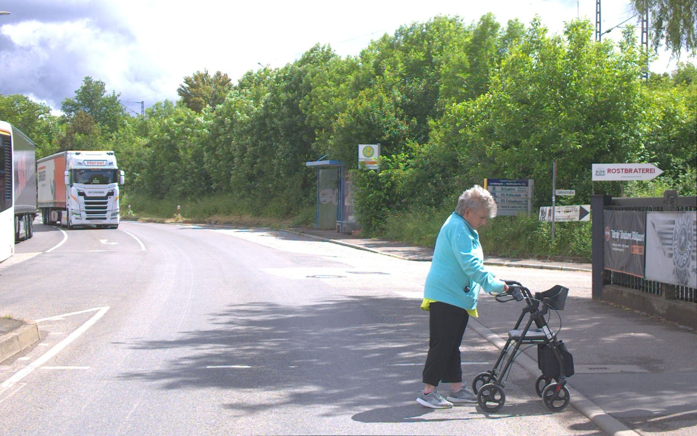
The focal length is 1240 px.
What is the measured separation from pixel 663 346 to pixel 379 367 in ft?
9.27

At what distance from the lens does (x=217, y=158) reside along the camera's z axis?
78.3m

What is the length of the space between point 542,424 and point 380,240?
33538 mm

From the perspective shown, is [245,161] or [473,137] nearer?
[473,137]

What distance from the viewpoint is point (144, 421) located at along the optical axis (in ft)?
27.3

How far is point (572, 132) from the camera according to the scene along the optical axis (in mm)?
35042

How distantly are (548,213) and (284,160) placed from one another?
2850 cm

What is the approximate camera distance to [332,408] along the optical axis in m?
8.94

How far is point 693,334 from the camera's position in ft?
41.7

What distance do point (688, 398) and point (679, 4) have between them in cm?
1166

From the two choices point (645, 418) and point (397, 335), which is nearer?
point (645, 418)

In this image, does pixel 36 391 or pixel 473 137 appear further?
pixel 473 137

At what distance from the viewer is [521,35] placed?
41.3 meters

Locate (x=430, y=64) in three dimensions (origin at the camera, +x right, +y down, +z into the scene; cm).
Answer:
(330, -581, 4878)

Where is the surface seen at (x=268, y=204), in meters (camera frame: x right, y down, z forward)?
(-4.23, -0.53, 67.99)

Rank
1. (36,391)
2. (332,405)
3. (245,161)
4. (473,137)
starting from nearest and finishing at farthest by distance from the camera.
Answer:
(332,405)
(36,391)
(473,137)
(245,161)

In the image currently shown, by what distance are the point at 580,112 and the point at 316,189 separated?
28108 mm

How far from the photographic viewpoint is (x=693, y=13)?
67.3 ft

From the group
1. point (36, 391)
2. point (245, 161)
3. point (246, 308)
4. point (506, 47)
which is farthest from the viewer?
point (245, 161)

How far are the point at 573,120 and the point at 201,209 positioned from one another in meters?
44.8

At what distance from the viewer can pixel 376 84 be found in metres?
50.6

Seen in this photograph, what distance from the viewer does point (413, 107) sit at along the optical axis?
47.0m

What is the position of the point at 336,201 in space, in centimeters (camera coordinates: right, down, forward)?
(-42, -53, 5244)
